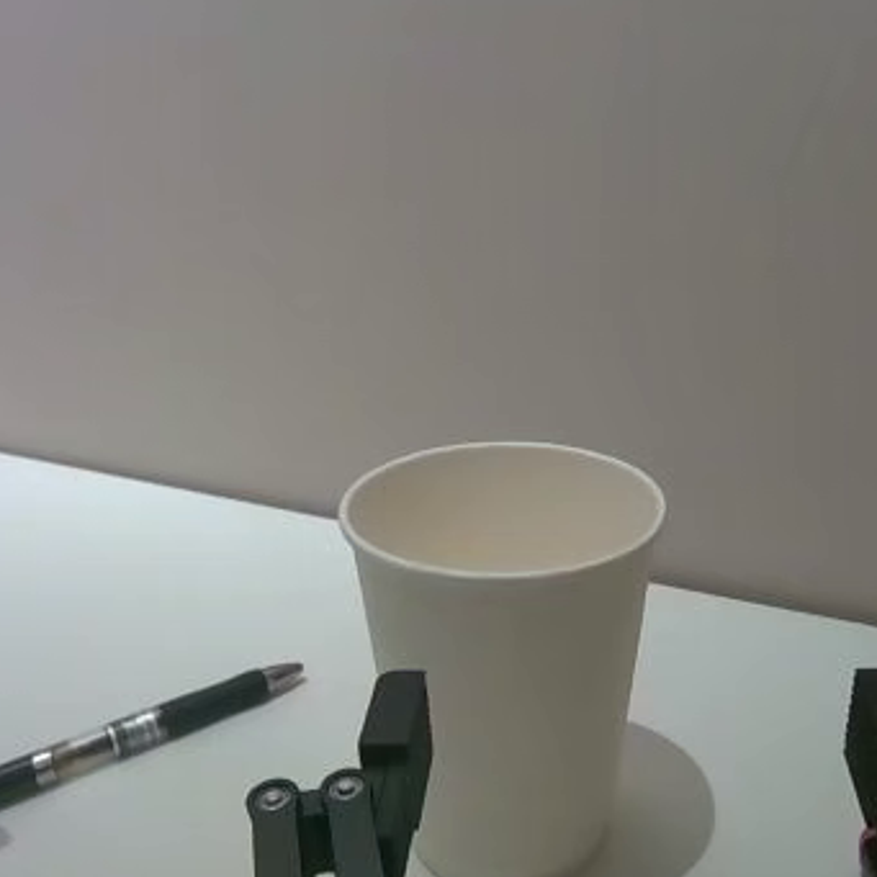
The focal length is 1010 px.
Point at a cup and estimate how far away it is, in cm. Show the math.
Pixel: (500, 551)
Opposite edges: (486, 442), (583, 860)
Span in the image = sqrt((583 - 486)^2 + (860 - 442)^2) = 429 px
Actual span: about 12.8 cm
Depth = focal length * actual span / span in the image = 1010 * 12.8 / 429 = 30.1 cm
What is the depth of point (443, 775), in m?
0.27
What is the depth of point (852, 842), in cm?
31.6
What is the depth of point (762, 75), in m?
0.37
